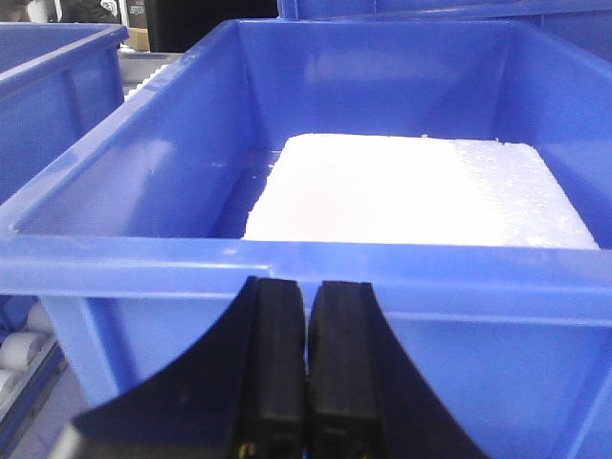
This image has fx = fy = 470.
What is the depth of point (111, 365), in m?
0.192
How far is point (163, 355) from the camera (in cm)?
19.6
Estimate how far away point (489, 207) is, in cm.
36.3
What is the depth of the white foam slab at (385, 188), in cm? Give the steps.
True size ≈ 24.1 cm
Edges: (266, 186), (564, 193)
Apparent size = √((564 − 266)² + (193 − 186)²) = 298 px
Distance = focal length × true size ÷ apparent size = 470 × 24.1 ÷ 298 = 38.0 cm
